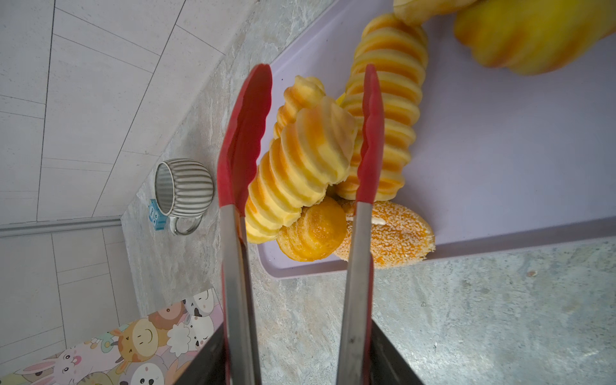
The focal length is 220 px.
From the camera's viewpoint, the farther of the sesame bun near (393, 234) and the ribbed grey mug near (183, 191) is the ribbed grey mug.
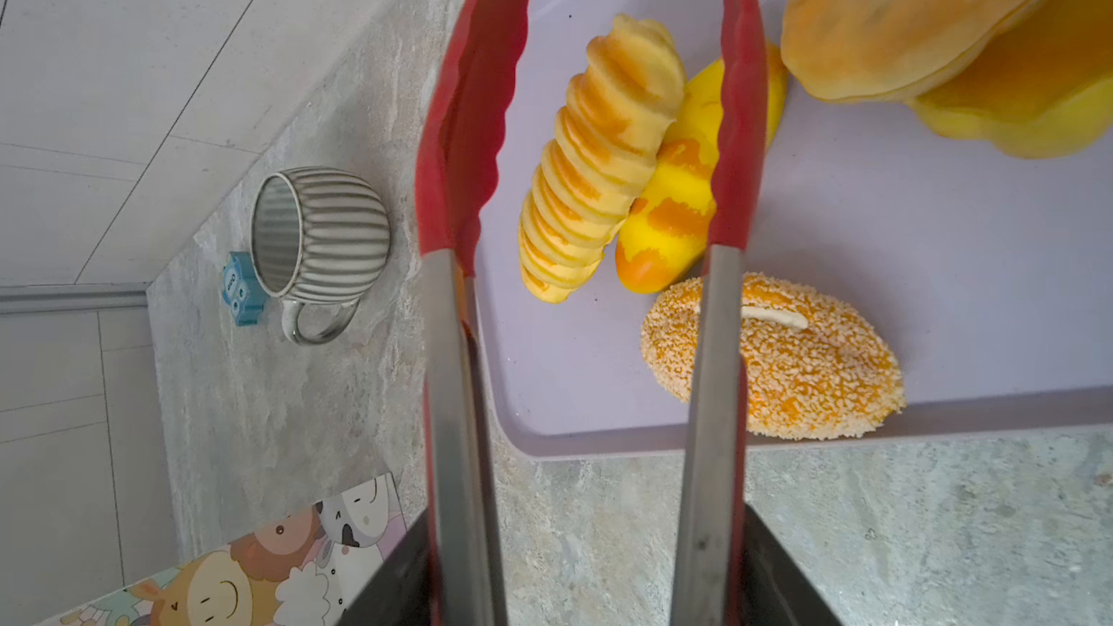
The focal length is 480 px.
From the camera's viewpoint, the farther of the sesame bun near (801, 366) and the striped loaf near (673, 208) is the striped loaf.
